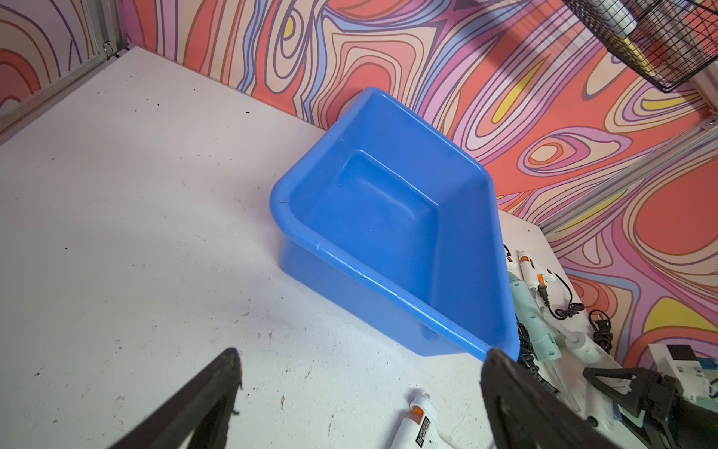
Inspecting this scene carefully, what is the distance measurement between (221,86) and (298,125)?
150mm

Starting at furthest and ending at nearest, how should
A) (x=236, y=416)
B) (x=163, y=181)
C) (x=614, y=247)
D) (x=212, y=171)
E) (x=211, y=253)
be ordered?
1. (x=614, y=247)
2. (x=212, y=171)
3. (x=163, y=181)
4. (x=211, y=253)
5. (x=236, y=416)

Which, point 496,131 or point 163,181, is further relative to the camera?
point 496,131

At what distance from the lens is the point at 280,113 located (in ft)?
1.661

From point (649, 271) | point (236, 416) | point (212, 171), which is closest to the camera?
point (236, 416)

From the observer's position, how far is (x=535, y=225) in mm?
827

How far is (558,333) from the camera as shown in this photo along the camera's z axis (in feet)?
1.659

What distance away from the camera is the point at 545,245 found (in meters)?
0.775

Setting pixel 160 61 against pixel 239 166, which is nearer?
pixel 239 166

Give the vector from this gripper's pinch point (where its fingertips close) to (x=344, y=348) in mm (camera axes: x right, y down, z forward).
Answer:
(-20, 98, 215)

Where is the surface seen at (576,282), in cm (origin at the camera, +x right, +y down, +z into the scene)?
(66.4, 17.9, 76.9)

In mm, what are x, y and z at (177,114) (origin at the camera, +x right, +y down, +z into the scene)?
(-283, -153, 386)

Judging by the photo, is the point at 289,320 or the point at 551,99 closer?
the point at 289,320

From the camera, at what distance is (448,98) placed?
0.561 metres

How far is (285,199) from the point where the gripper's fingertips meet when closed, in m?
0.165

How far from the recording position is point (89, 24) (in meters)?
0.396

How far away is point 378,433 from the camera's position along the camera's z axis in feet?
0.911

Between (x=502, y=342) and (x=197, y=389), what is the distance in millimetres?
287

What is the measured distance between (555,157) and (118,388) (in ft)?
3.012

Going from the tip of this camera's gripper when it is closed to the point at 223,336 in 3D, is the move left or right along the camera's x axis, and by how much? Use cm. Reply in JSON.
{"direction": "left", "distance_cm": 14.2}

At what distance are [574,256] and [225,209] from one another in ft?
3.213

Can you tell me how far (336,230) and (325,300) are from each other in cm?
10.9

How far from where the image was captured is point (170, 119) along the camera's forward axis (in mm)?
375

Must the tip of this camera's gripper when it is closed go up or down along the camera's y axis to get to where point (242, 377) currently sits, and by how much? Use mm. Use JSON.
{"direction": "down", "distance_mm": 96}

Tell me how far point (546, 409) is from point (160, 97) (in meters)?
0.533

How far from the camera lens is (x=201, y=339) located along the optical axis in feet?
0.817

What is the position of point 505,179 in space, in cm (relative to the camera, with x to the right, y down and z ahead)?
(42.3, -11.1, 73.0)
